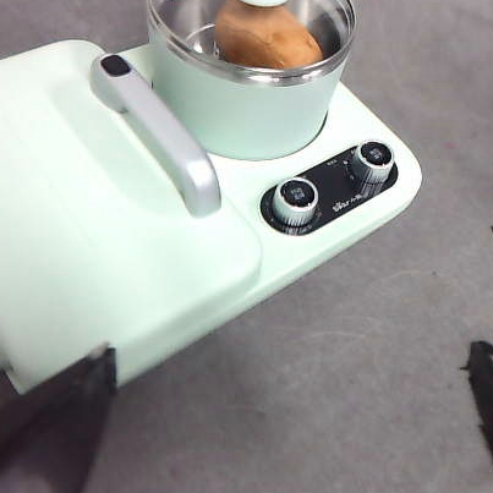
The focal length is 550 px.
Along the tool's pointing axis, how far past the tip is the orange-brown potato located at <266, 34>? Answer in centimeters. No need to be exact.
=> 34cm
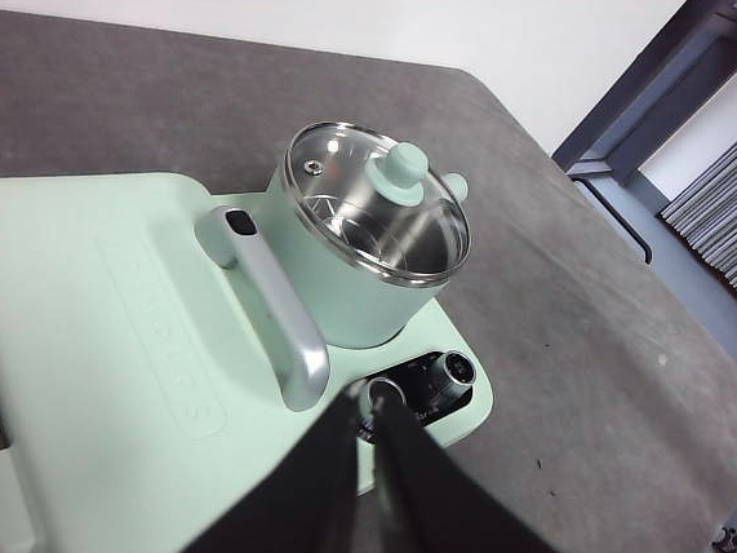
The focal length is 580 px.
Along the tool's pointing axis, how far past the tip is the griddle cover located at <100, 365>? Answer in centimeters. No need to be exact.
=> 17cm
